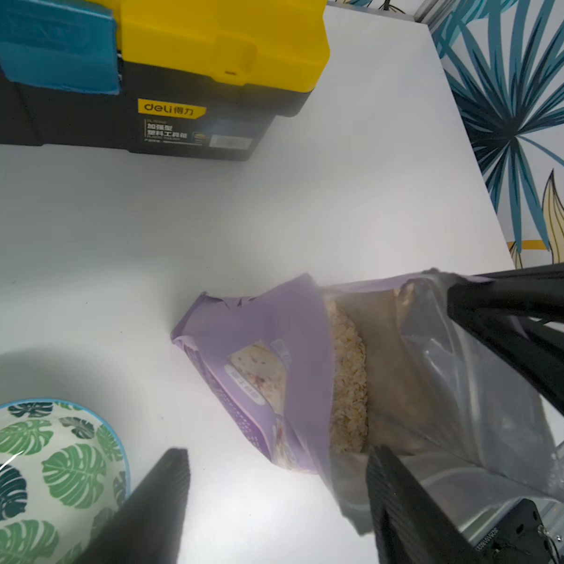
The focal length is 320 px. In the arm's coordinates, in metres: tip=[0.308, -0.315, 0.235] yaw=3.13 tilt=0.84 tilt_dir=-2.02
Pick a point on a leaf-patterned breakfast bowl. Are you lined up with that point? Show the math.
Leaf-patterned breakfast bowl: at (15, 490)
Where the gripper would land if it went straight down: (174, 401)
Offset right in the image ~ -0.106 m
Offset up in the image ~ -0.052 m
Image right, in the arm's axes = (cos(yaw), sin(yaw)) = (cos(3.13), sin(3.13)) = (-1.000, 0.012)
Image up, in the arm's axes = (-sin(yaw), cos(yaw)) = (-0.012, -1.000)
Move = offset right * image right + offset up * image up = -0.106 * (-1.000, 0.012) + (-0.052) * (-0.012, -1.000) = (0.107, 0.051) m
Target = tip + move = (0.308, -0.315) + (0.107, 0.051) = (0.415, -0.264) m
Distance to move = sqrt(0.107**2 + 0.051**2) = 0.119 m
Lined up (within 0.02 m)? 0.119 >= 0.02, so no
